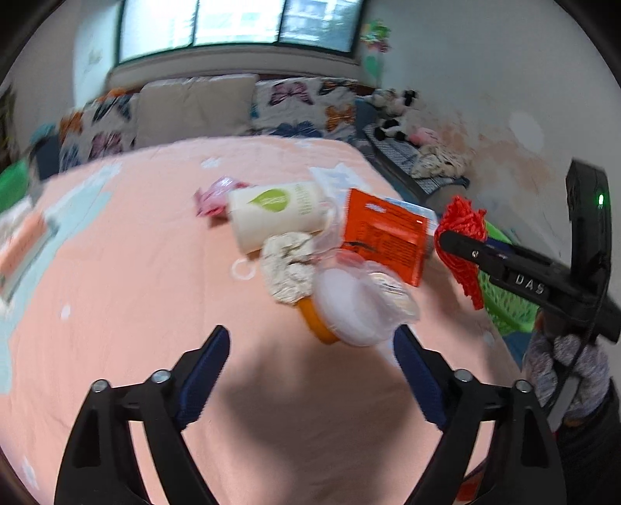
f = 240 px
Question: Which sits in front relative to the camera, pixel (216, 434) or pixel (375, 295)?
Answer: Pixel (216, 434) is closer to the camera.

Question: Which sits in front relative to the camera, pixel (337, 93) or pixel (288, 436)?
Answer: Pixel (288, 436) is closer to the camera.

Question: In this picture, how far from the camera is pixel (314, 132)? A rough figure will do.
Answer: It's 106 cm away.

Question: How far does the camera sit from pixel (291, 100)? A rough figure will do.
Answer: Pixel (291, 100) sits about 95 cm away.

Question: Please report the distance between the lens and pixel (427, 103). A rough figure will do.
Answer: Somewhere near 103 cm.

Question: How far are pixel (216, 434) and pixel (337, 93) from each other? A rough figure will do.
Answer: Somewhere around 134 cm.

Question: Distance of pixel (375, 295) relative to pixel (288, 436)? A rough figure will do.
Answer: 13 cm

